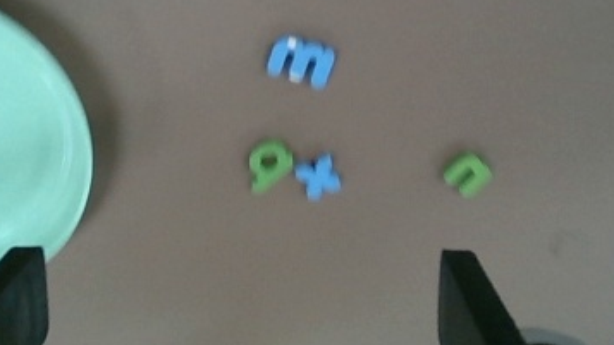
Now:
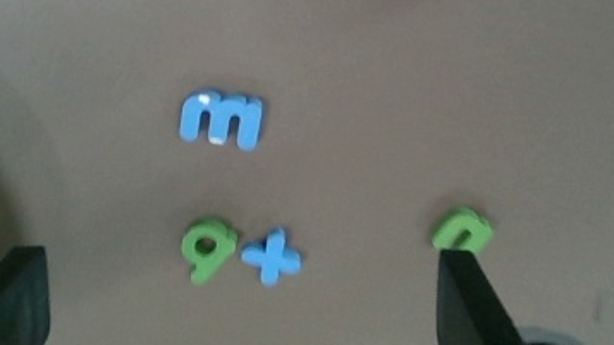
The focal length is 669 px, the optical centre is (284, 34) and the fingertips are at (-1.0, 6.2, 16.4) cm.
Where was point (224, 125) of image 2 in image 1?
[303, 66]
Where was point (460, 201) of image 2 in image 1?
[467, 146]
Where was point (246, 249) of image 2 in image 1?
[299, 168]
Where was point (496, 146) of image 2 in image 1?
[501, 105]
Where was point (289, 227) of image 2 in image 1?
[335, 153]
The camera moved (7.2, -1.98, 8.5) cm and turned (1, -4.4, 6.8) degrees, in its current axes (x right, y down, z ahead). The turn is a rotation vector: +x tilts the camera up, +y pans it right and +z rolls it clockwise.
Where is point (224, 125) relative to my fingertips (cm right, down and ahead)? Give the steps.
In image 1: (303, 66)
Lens distortion: small
Corrected for the turn = (303, 66) rotated by (-1, 4.4, -6.8) degrees = (359, 72)
Shift in x = 359 - 224 = 135 px
Pixels from centre = 359 - 284 = 75 px
Depth = (focal length × move right - pixels from centre × move ahead) / shift = (669 × 7.2 - 75 × 8.5) / 135 = (4816.8 - 637.5) / 135 = 4179.3 / 135 = 31.0 cm
Right of the camera = (x - centre x) × depth / focal length = (224 - 284) × 31.0 / 669 = -2.8 cm
Down from the camera = (y - centre y) × depth / focal length = (125 - 34) × 31.0 / 669 = 4.2 cm
Offset = (right, down, depth) - fingertips = (-2.8, 4.2, 31.0) - (-1.0, 6.2, 16.4) = (-1.8, -2.0, 14.6) cm
Between the fingers? no
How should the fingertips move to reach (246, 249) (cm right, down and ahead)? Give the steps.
In image 1: (299, 168)
Lens distortion: small
Corrected for the turn = (299, 168) rotated by (-1, 4.4, -6.8) degrees = (367, 175)
Shift in x = 367 - 246 = 121 px
Pixels from centre = 367 - 284 = 83 px
Depth = (focal length × move right - pixels from centre × move ahead) / shift = (669 × 7.2 - 83 × 8.5) / 121 = (4816.8 - 705.5) / 121 = 4111.3 / 121 = 34.0 cm
Right of the camera = (x - centre x) × depth / focal length = (246 - 284) × 34.0 / 669 = -1.9 cm
Down from the camera = (y - centre y) × depth / focal length = (249 - 34) × 34.0 / 669 = 10.9 cm
Offset = (right, down, depth) - fingertips = (-1.9, 10.9, 34.0) - (-1.0, 6.2, 16.4) = (-0.9, 4.7, 17.6) cm
Between the fingers? no
